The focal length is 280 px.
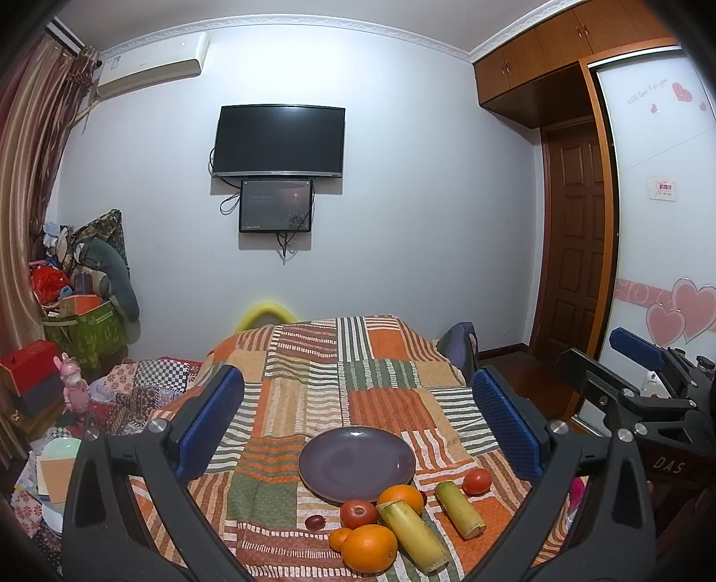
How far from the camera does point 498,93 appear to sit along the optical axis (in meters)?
1.397

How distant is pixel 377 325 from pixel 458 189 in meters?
1.255

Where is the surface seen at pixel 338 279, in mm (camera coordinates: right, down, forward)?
(-120, -54, 1616)

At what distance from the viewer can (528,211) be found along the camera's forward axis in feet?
6.329

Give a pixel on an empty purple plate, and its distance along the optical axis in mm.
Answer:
(357, 464), 401 mm

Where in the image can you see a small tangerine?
(340, 538)

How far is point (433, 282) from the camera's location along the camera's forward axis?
1.792 metres

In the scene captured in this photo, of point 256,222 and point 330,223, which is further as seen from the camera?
point 330,223

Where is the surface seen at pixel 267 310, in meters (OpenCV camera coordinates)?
(-0.521, 0.121, 1.505)

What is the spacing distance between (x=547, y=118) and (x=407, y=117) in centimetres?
123.0

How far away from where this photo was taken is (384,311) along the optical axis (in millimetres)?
1734

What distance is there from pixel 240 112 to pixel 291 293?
3.619 feet

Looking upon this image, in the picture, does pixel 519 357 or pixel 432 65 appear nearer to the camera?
pixel 432 65

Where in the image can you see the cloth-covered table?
(313, 358)

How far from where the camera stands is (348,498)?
315 millimetres

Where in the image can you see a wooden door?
(577, 241)

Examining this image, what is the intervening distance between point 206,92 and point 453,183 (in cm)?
172.0

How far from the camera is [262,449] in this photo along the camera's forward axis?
0.418m

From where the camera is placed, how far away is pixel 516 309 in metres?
2.083

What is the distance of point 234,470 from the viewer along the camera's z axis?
13.43 inches

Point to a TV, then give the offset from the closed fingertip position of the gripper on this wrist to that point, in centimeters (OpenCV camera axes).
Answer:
(280,140), offset (-42.8, -83.9, 117.2)

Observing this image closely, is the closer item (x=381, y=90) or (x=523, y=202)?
(x=381, y=90)
